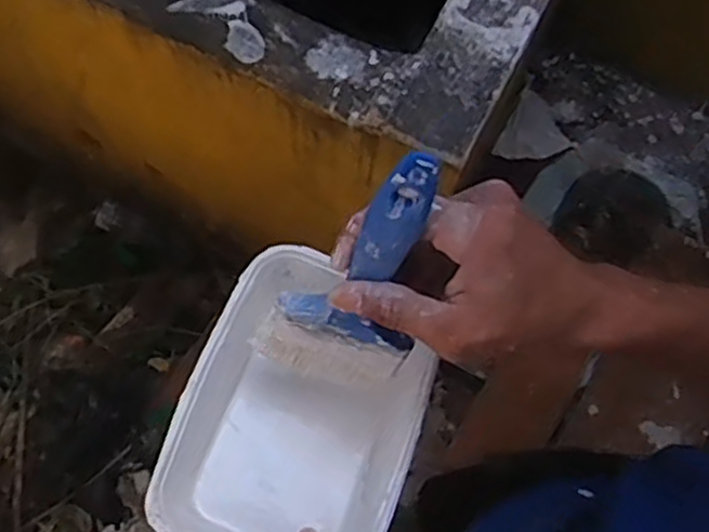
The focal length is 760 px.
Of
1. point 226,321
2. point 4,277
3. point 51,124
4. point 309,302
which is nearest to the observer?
point 309,302

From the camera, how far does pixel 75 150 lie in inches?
53.22

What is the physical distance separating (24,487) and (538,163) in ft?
3.72

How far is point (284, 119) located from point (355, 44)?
111mm

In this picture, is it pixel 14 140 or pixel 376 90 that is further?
pixel 14 140

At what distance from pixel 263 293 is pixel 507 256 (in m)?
0.17

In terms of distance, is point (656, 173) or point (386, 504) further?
point (656, 173)

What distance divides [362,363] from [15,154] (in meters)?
1.23

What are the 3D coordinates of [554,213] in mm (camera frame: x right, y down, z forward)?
(404, -106, 1525)

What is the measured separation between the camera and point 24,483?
1.30 m

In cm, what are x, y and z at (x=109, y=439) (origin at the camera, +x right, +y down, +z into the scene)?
(-43.3, 30.8, 133.7)

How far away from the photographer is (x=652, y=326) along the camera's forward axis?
0.36 metres

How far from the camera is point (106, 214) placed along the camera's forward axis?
4.921 feet

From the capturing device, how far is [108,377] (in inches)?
52.51

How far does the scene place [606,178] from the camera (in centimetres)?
152.2

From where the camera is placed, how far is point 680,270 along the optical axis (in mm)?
1541

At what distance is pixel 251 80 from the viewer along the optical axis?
784mm

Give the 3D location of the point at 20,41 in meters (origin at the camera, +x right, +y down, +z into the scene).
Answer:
(-0.447, -0.300, 1.024)

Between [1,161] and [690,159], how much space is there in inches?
53.88

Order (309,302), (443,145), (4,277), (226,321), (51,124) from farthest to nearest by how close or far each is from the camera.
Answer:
(4,277), (51,124), (443,145), (226,321), (309,302)

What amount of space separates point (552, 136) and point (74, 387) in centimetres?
102.3

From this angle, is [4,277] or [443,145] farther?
[4,277]

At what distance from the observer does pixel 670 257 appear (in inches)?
60.36
